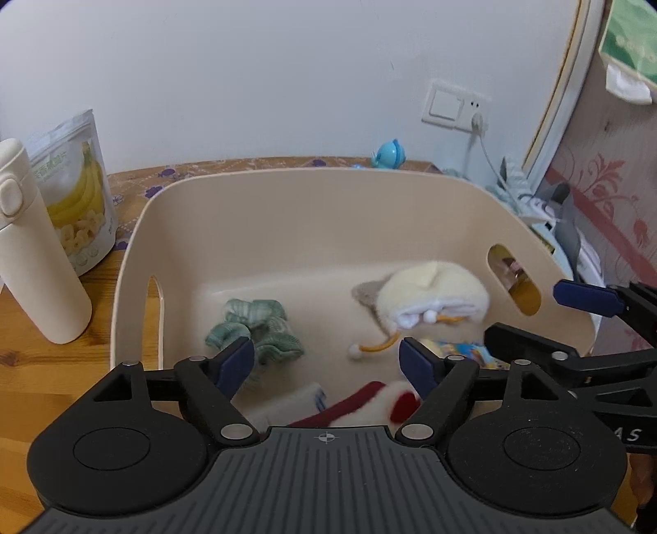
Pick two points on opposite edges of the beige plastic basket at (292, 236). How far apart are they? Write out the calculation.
Real size ≈ 17.7 cm
Opposite edges: (339, 168), (355, 390)
Apparent size = √((355 − 339)² + (390 − 168)²) = 223 px
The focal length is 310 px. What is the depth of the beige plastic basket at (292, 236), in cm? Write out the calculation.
Distance from the camera = focal length × real size ÷ apparent size = 310 × 17.7 ÷ 223 = 24.6 cm
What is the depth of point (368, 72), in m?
0.424
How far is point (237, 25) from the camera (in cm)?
31.2
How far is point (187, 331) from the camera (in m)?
0.227
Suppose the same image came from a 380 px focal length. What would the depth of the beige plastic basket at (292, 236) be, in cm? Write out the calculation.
Distance from the camera = focal length × real size ÷ apparent size = 380 × 17.7 ÷ 223 = 30.2 cm
